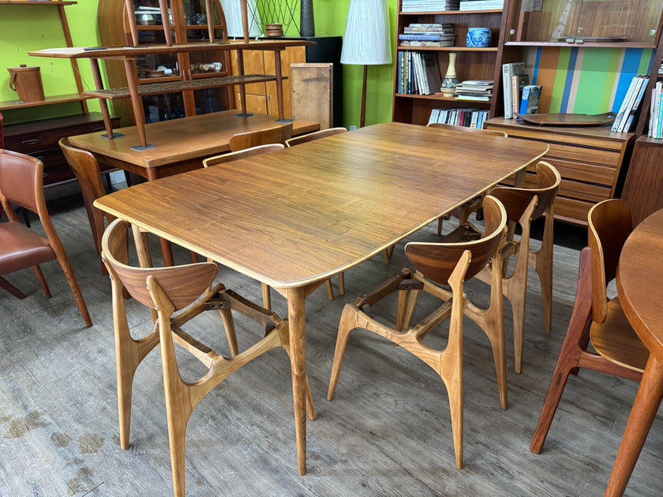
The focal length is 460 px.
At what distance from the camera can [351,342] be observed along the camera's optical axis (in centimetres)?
208

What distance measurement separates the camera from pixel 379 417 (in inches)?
65.6

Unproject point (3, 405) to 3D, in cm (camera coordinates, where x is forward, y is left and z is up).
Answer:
(174, 125, -60)

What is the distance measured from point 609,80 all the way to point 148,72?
3.57 meters

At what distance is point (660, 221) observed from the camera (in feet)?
4.59

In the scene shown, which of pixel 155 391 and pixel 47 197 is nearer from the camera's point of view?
pixel 155 391

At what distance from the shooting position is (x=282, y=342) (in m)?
1.47

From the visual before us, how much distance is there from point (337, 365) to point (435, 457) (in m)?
0.45

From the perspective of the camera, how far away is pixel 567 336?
1.32 metres

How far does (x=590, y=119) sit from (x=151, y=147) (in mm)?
2726

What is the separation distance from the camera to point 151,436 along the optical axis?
5.22ft

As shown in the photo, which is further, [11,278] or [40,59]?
[40,59]

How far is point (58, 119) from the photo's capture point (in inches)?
146

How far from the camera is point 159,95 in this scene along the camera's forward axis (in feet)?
13.5

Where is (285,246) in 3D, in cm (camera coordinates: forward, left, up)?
(123, 12, 1)

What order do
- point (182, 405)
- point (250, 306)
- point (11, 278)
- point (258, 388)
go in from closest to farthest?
point (182, 405) → point (250, 306) → point (258, 388) → point (11, 278)

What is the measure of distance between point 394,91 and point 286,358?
252 centimetres

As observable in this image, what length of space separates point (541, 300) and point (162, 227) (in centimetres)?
194

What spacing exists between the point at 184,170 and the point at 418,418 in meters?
1.62

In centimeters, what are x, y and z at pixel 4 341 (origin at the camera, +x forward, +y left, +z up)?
(209, 150, -43)

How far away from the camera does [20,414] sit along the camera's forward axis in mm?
1688

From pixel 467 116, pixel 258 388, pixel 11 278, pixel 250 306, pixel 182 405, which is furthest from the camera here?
pixel 467 116

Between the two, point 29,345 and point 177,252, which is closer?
point 29,345
